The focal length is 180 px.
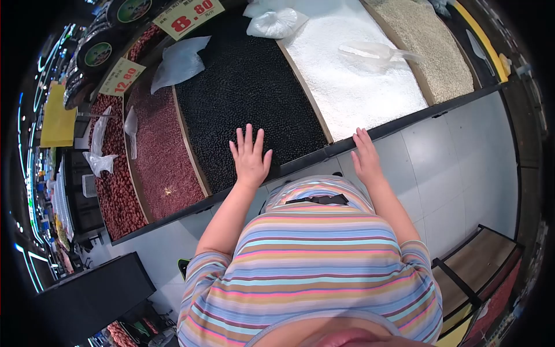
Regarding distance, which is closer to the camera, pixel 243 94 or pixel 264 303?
pixel 264 303

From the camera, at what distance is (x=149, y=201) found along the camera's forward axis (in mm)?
648

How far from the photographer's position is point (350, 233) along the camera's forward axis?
0.739ft

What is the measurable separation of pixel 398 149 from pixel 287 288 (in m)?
1.40

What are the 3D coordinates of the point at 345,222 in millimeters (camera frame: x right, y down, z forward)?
(91, 60, 235)

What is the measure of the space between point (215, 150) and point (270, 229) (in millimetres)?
366

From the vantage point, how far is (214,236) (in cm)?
37.0

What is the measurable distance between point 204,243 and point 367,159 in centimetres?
43.6

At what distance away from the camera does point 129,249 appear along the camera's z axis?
1.81 meters

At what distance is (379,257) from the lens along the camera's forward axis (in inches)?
7.84

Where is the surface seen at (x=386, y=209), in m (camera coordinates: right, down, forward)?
(0.250, 0.071, 0.364)

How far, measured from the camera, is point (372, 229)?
0.746 ft

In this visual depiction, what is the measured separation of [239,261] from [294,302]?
0.334 feet

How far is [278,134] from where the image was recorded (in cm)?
47.9

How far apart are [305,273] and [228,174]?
429 mm

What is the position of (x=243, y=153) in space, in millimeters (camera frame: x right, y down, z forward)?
(-94, -67, 442)

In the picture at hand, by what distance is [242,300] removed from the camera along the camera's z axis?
16.9 cm

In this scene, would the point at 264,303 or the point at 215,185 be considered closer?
the point at 264,303

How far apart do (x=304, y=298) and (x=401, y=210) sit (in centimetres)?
34.0

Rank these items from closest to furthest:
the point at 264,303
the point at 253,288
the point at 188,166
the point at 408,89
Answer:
1. the point at 264,303
2. the point at 253,288
3. the point at 408,89
4. the point at 188,166

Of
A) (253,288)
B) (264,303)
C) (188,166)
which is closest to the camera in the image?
(264,303)

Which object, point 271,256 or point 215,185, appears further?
point 215,185

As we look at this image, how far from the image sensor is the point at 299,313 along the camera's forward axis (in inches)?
5.62
